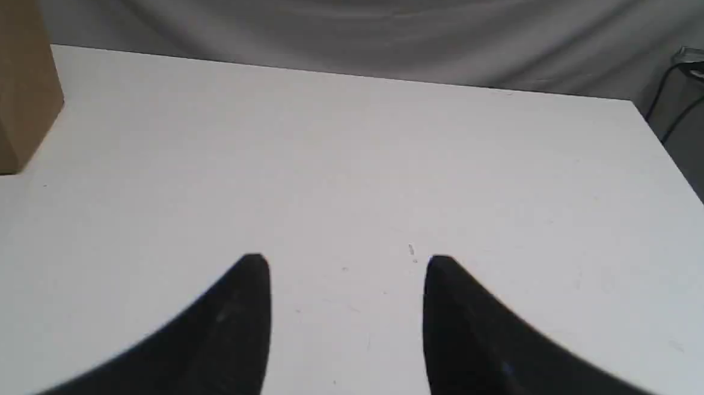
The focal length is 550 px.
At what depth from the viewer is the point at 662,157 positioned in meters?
0.555

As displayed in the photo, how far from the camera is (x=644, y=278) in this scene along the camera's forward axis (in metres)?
0.412

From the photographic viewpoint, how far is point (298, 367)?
33.0cm

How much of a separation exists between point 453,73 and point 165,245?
92.2 cm

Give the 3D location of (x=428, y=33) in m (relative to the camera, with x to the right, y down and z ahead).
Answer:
(0.162, -0.344, 1.135)

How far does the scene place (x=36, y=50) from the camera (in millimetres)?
485

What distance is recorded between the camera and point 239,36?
3.701 ft

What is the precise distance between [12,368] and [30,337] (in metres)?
0.022

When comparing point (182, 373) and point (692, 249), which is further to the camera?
point (692, 249)

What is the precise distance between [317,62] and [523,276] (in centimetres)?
85.9

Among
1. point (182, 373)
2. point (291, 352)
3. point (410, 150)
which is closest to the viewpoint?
point (182, 373)

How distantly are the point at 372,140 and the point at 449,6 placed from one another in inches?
26.75

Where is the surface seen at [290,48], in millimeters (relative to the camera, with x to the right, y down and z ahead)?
(-130, -316, 1142)

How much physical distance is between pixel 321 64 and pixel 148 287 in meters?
0.872

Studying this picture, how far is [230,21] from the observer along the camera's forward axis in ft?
3.649

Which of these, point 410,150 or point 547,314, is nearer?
point 547,314

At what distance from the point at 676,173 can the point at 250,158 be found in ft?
1.334

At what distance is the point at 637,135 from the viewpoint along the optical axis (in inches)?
23.15

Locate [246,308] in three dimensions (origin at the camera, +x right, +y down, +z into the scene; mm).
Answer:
(-18, 19, 95)

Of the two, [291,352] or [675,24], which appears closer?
[291,352]

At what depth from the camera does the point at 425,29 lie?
44.46 inches

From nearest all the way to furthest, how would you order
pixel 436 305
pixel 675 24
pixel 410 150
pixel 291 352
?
1. pixel 436 305
2. pixel 291 352
3. pixel 410 150
4. pixel 675 24

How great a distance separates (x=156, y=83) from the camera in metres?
0.611
